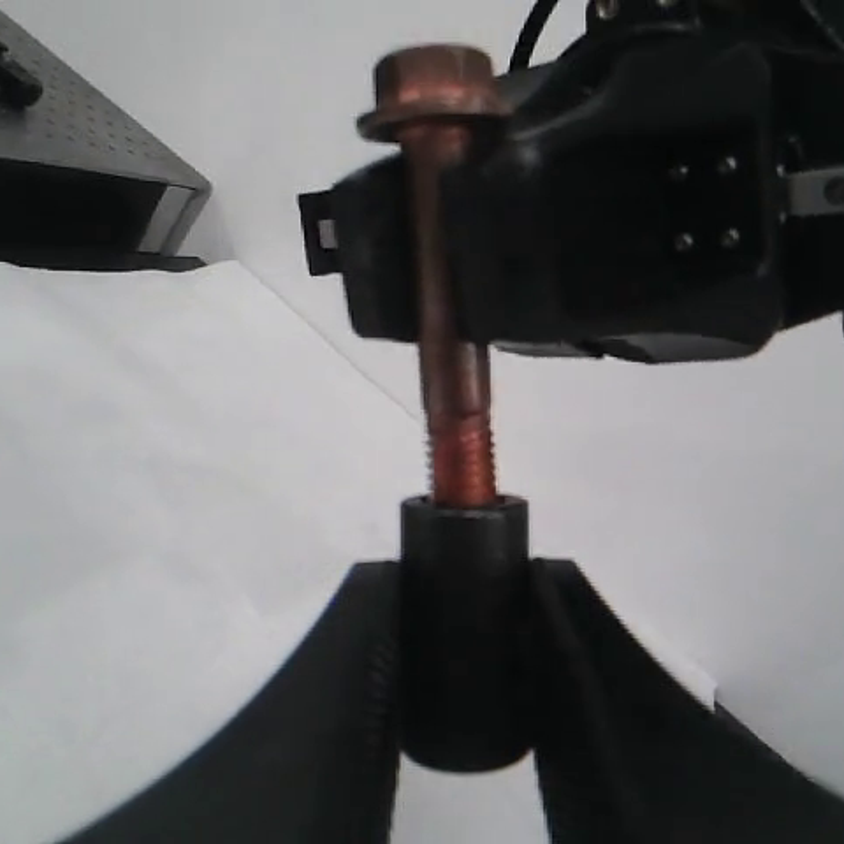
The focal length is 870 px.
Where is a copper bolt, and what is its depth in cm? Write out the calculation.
Position in the image: (435, 92)
Endpoints: (425, 415), (434, 46)
Size in the image = sqrt((434 - 425)^2 + (415 - 46)^2) = 369 px
True size ≈ 4.6 cm
Distance from the camera = focal length * true size / size in the image = 870 * 4.6 / 369 = 10.8 cm
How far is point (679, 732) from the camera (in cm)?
7.5
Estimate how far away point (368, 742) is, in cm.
8.3
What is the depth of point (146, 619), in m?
0.404
